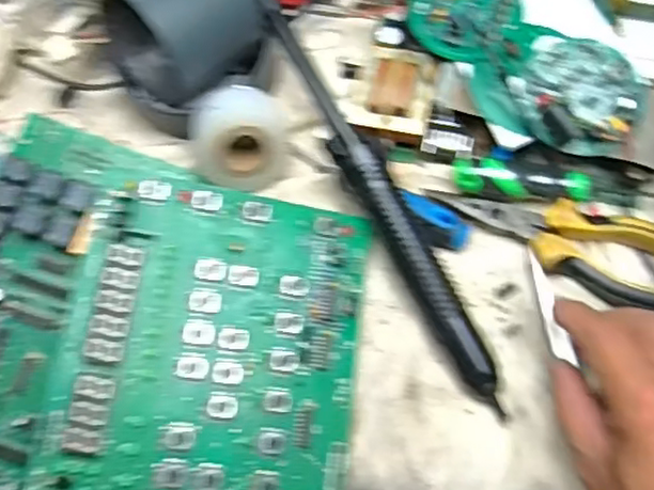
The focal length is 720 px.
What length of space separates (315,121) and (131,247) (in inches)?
5.80

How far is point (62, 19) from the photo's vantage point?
1.711ft

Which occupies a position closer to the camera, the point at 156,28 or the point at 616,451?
the point at 616,451

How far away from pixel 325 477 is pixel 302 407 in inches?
1.52

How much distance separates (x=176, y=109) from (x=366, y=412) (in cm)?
22.8

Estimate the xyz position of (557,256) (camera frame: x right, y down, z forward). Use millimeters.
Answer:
(136, 6, 424)

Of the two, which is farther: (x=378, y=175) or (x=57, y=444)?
(x=378, y=175)

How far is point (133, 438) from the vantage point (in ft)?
1.230

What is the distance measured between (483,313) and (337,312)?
90 millimetres

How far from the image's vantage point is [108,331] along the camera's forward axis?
377mm

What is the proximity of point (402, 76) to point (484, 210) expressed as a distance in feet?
0.326

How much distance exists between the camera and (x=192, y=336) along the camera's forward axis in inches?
15.53

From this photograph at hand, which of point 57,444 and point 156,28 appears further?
point 156,28

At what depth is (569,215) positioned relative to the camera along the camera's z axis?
431 mm

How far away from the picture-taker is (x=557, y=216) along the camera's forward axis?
43.3 centimetres

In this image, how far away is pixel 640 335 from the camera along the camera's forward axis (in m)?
0.345

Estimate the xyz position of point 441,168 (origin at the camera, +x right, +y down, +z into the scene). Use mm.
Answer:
(74, -51, 456)

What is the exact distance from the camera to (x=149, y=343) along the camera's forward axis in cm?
38.9

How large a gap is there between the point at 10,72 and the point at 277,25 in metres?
0.199

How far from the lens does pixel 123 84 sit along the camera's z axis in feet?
1.534

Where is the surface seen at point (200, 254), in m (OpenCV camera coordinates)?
(-0.071, 0.004, 0.407)
